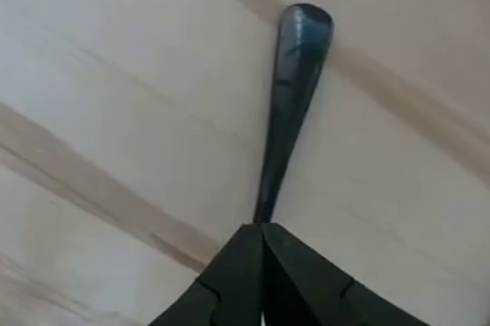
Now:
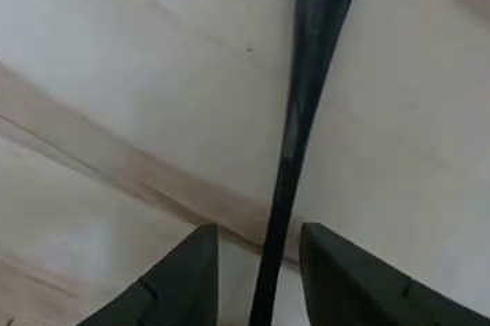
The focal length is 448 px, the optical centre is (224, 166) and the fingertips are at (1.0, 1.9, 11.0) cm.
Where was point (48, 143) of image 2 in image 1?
[75, 192]
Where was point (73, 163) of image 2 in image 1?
[92, 208]
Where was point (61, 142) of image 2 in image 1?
[85, 192]
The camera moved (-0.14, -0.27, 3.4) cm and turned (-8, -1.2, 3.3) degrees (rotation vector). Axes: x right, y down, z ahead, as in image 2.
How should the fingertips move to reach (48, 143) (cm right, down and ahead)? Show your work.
Same point in image 1: (75, 192)
Lens distortion: small
Corrected for the turn = (75, 192) rotated by (8, 1.2, -3.3) degrees = (85, 138)
Disparity in x = 85 - 48 = 37 px
Pixels from centre = 85 - 224 = -139 px
Depth = (focal length * move right - pixels from centre * move ahead) / disparity = (448 * (-0.14) - (-139) * 3.4) / 37 = (-62.72 - (-472.6)) / 37 = 409.88 / 37 = 11.1 cm
Right of the camera = (x - centre x) * depth / focal length = (48 - 224) * 11.1 / 448 = -4.4 cm
Down from the camera = (y - centre y) * depth / focal length = (143 - 166) * 11.1 / 448 = -0.6 cm
Offset = (right, down, depth) - fingertips = (-4.4, -0.6, 11.1) - (1.0, 1.9, 11.0) = (-5.4, -2.5, 0.1) cm
If I closed now, would that point be between the fingertips? no
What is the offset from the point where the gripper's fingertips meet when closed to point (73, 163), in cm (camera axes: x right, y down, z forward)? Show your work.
Same point in image 1: (92, 208)
Lens distortion: small
Corrected for the turn = (92, 208) rotated by (8, 1.2, -3.3) degrees = (104, 152)
Disparity in x = 104 - 73 = 31 px
Pixels from centre = 104 - 224 = -120 px
Depth = (focal length * move right - pixels from centre * move ahead) / disparity = (448 * (-0.14) - (-120) * 3.4) / 31 = (-62.72 - (-408)) / 31 = 345.28 / 31 = 11.1 cm
Right of the camera = (x - centre x) * depth / focal length = (73 - 224) * 11.1 / 448 = -3.7 cm
Down from the camera = (y - centre y) * depth / focal length = (163 - 166) * 11.1 / 448 = -0.1 cm
Offset = (right, down, depth) - fingertips = (-3.7, -0.1, 11.1) - (1.0, 1.9, 11.0) = (-4.7, -2.0, 0.1) cm
If I closed now, would that point be between the fingertips? no
